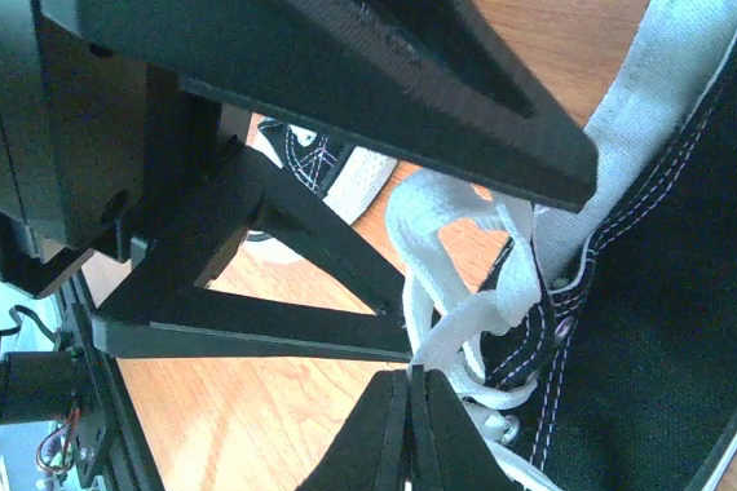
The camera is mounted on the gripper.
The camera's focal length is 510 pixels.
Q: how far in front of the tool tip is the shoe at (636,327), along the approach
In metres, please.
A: ~0.03 metres
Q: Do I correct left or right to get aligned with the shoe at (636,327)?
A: Right
